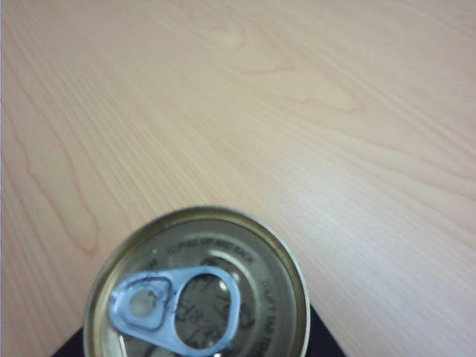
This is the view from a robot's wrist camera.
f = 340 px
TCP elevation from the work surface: 3.0in
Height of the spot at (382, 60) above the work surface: 0.0in
